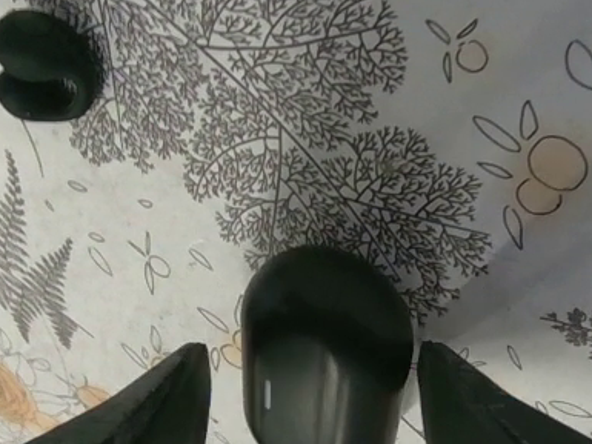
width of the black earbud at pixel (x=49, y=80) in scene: 2.0 centimetres
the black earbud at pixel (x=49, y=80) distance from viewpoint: 14.9 centimetres
